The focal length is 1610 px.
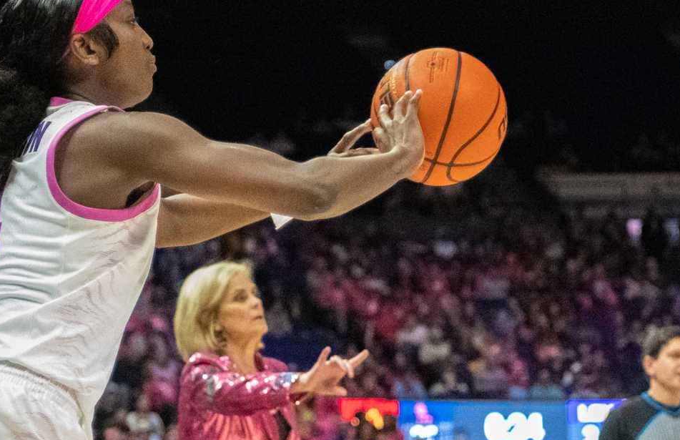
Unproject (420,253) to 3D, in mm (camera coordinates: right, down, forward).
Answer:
(1297, 541, 25889)

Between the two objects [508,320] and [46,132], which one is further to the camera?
[508,320]

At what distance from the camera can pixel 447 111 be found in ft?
13.8

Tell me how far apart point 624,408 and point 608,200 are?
2265 cm

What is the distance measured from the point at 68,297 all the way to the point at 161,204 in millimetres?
734

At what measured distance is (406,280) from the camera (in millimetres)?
24870

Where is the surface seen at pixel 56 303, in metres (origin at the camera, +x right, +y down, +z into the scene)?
(-0.53, 0.16, 2.98)

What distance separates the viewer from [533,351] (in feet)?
76.3

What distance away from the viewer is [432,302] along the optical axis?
78.9 ft

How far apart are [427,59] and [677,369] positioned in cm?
307

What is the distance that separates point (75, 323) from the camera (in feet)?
9.81

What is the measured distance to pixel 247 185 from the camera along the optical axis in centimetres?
303

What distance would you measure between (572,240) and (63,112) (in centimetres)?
2375

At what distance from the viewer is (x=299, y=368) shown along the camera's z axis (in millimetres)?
22247

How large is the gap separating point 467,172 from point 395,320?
1915 cm

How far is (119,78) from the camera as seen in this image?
10.9 feet

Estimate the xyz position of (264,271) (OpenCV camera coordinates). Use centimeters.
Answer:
(-113, 77, 2402)

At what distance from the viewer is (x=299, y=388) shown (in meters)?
5.14

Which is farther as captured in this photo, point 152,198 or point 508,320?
point 508,320

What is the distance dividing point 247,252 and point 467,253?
3932mm
